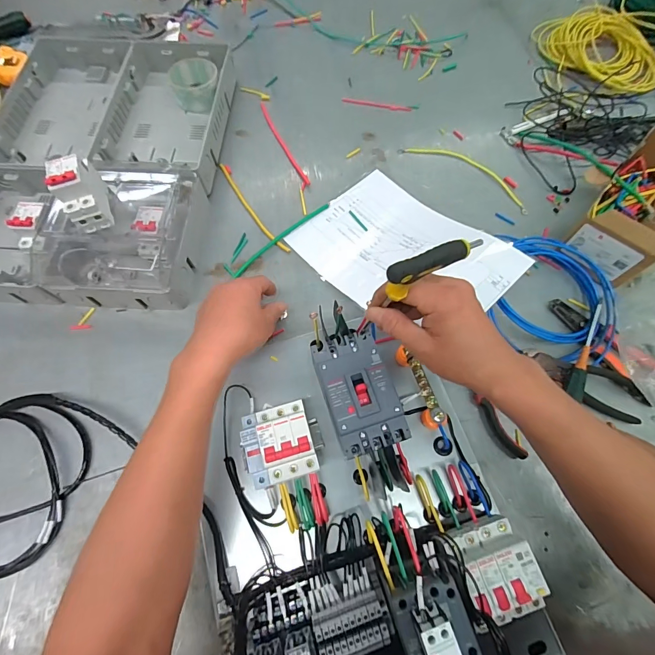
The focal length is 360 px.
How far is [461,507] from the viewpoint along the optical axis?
16.45 inches

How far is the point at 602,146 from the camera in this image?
610mm

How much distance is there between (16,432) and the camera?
455mm

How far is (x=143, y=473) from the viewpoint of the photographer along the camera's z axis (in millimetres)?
297

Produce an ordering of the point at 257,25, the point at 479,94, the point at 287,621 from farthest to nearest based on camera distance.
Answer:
the point at 257,25 → the point at 479,94 → the point at 287,621

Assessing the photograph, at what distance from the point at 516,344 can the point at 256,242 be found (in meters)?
0.403

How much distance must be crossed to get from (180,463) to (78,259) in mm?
348

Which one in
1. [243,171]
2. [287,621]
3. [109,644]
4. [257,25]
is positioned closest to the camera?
[109,644]

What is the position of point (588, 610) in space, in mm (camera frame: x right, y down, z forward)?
(280, 303, 398)

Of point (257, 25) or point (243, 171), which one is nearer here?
point (243, 171)

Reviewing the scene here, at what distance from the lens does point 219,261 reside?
0.541 m

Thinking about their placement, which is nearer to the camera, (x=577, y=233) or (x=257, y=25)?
(x=577, y=233)

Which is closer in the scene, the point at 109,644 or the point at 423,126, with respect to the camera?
the point at 109,644

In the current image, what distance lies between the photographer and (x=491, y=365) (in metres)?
0.307

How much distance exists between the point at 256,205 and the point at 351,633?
1.811 feet

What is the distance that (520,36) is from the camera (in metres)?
0.722

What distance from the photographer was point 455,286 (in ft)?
1.013

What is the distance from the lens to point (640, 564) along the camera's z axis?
0.303m

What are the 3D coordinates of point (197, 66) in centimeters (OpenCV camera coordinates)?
(-23.1, -46.3, 62.4)

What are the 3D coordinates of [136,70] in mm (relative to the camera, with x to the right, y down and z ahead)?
(-345, -466, 637)

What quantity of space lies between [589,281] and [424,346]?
1.118ft

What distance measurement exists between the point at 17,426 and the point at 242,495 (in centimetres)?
30.4

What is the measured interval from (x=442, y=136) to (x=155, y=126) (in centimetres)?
50.6
